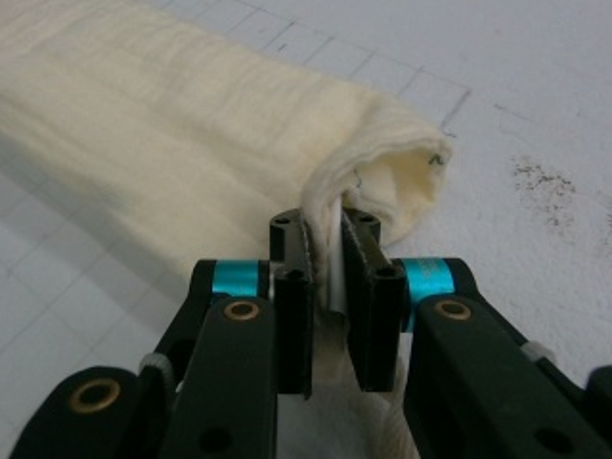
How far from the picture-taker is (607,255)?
118 mm

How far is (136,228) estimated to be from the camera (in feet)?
0.353

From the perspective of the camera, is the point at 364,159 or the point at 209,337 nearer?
the point at 209,337

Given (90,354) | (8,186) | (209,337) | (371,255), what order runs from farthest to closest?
1. (8,186)
2. (90,354)
3. (371,255)
4. (209,337)

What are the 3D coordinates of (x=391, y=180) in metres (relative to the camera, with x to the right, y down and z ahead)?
(0.021, -0.012, 0.105)

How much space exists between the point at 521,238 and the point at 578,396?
68 millimetres

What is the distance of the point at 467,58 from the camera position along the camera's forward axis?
0.162m

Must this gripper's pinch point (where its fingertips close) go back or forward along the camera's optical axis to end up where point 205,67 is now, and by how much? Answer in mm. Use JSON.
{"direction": "forward", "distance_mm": 25}

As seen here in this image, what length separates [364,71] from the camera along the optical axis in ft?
0.523

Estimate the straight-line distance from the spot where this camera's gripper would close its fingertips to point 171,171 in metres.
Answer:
0.044

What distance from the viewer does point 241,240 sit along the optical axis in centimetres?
10.1

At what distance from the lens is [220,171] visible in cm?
11.1

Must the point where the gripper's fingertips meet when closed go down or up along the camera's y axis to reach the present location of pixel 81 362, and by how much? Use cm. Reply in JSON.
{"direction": "down", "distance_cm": 2.8}

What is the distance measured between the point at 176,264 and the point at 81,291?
35mm

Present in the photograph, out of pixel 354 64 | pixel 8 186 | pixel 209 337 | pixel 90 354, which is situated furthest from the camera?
pixel 354 64

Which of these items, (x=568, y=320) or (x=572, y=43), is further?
(x=572, y=43)

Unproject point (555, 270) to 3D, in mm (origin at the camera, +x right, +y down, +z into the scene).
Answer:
(67, 11, 116)

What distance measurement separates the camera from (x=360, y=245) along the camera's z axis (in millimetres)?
83

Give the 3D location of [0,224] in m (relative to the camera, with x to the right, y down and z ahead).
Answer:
(-0.097, -0.002, 0.125)

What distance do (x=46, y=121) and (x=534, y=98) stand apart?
0.541 feet

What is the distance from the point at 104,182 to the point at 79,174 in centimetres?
1.3

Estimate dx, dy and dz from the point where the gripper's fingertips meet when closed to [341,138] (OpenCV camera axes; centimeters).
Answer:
(0.9, -3.1, 0.1)

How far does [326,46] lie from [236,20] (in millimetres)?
44

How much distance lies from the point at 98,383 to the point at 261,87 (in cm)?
10.1

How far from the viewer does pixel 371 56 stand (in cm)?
16.4

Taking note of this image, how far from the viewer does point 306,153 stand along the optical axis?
0.109 meters

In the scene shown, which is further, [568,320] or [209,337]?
[568,320]
